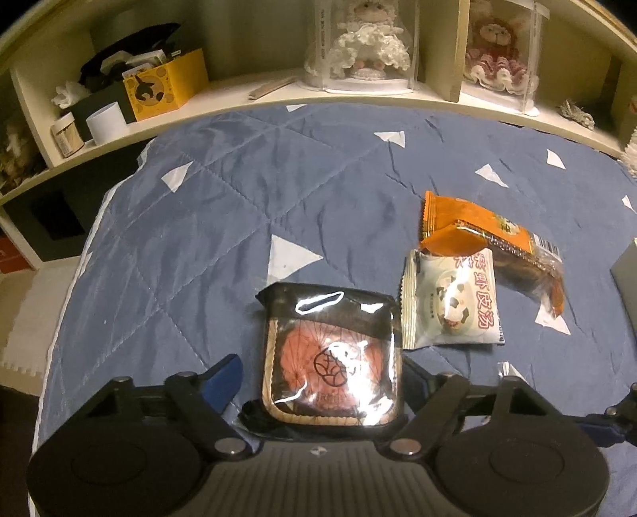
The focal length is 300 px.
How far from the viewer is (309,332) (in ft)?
0.43

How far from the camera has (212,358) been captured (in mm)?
158

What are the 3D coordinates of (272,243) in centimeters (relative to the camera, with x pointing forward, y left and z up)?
(20.2, 3.1, 3.2)

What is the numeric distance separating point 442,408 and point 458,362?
10.0 cm

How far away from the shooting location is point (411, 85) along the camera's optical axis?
1.167 feet

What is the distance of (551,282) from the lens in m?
0.17

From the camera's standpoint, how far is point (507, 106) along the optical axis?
0.34 metres

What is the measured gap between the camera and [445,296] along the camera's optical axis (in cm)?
16.0

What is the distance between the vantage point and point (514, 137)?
0.30 metres

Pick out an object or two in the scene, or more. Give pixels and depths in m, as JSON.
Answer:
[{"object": "red pack", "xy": [328, 358], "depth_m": 0.125}, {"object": "quilt", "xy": [199, 222], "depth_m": 0.215}]

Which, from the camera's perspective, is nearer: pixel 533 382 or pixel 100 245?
pixel 533 382

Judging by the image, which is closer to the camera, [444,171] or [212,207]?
[212,207]

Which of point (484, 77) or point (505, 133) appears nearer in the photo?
point (505, 133)

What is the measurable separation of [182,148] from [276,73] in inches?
12.83

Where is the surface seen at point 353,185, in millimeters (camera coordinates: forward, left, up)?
(233, -30, 86)

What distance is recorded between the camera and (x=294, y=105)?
1.063 ft

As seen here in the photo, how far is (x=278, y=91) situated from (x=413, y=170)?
0.27 m

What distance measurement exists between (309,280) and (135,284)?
0.13 m
